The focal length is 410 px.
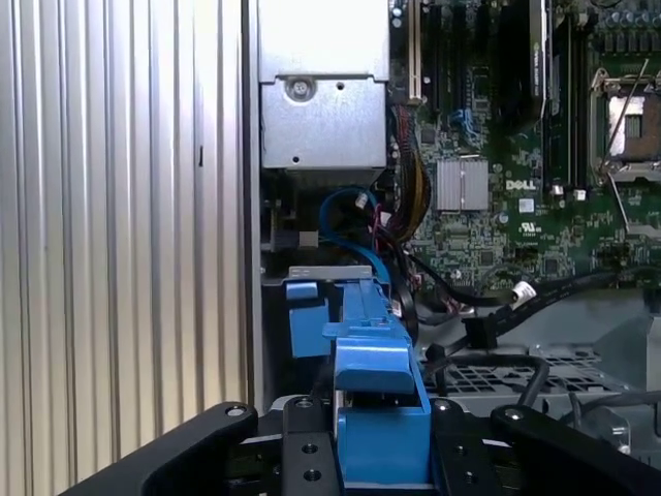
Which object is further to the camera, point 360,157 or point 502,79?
point 502,79

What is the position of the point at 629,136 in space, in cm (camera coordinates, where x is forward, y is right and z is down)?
(35.1, 26.0, -10.1)

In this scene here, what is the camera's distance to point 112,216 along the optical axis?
0.364 m

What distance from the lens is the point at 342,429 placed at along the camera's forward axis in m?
0.103

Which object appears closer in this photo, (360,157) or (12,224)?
(360,157)

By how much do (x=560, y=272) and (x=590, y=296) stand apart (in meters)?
0.043

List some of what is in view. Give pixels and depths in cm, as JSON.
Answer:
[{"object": "disk", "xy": [378, 414], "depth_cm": 10.6}]

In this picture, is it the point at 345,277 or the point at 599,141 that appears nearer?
the point at 345,277

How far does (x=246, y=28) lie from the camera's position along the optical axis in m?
0.200

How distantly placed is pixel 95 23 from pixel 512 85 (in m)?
0.360

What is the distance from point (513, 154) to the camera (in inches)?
13.82

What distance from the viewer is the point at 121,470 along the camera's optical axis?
84 mm

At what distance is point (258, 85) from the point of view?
20.3cm

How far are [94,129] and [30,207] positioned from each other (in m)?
0.090

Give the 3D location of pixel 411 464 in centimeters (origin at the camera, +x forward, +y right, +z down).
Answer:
(10.3, 2.0, 5.4)

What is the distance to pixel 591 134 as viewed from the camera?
351 millimetres

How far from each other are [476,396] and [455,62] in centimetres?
26.9

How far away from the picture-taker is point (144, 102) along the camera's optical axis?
1.193 ft
